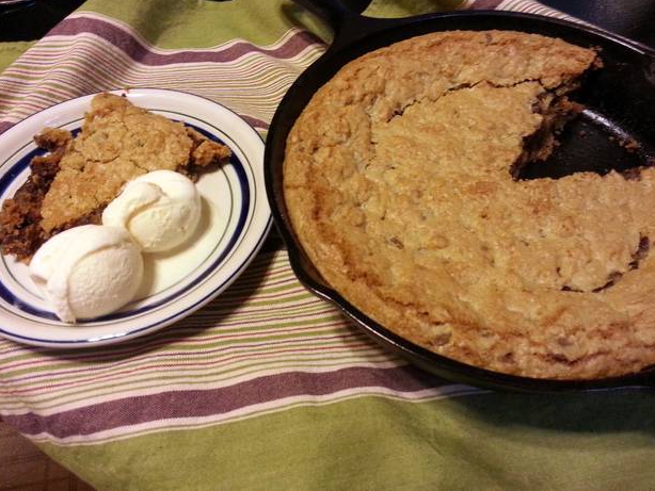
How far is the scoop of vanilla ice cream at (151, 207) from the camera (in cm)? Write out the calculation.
Opposite edges: (102, 212), (202, 212)
Real size ≈ 6.7 cm
Size in pixels = 202 - 102 = 100 px
Focal length ≈ 630 px
Depth = focal length * real size / size in pixels = 630 * 6.7 / 100 = 42.2 cm
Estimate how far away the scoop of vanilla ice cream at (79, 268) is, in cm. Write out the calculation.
Opposite edges: (29, 270), (144, 270)
Real size ≈ 7.2 cm
Size in pixels = 144 - 29 = 115 px
Depth = focal length * real size / size in pixels = 630 * 7.2 / 115 = 39.4 cm
